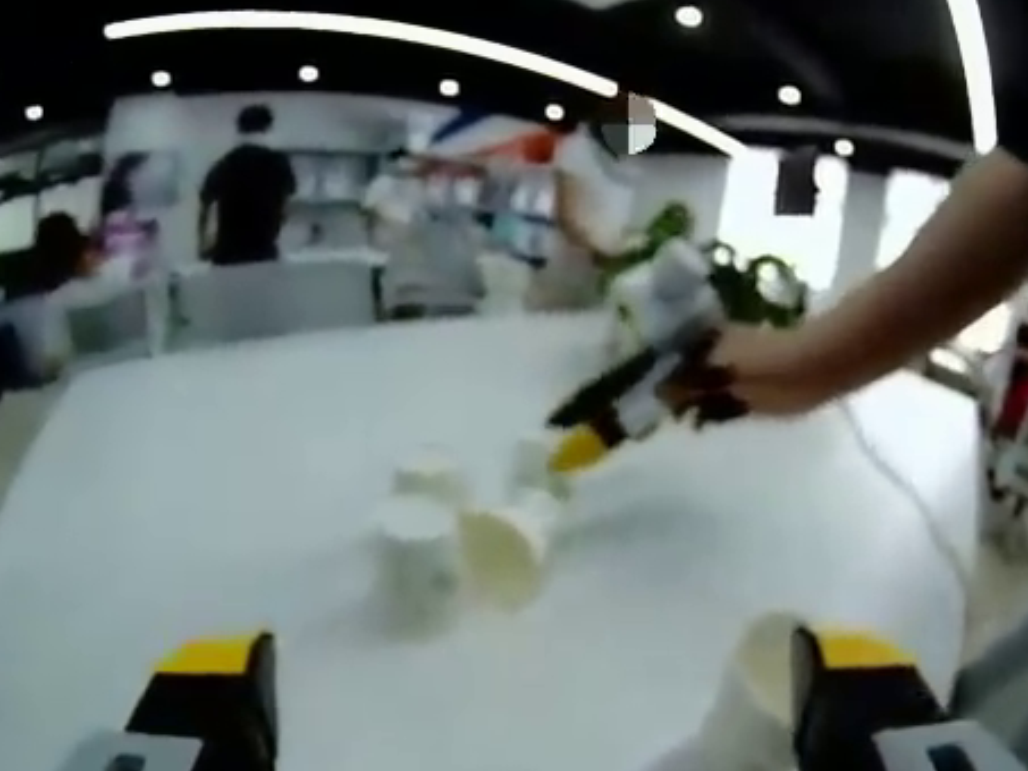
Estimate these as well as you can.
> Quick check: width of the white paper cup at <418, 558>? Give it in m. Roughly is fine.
0.05 metres.
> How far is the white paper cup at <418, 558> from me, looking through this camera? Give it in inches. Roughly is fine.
11 inches.
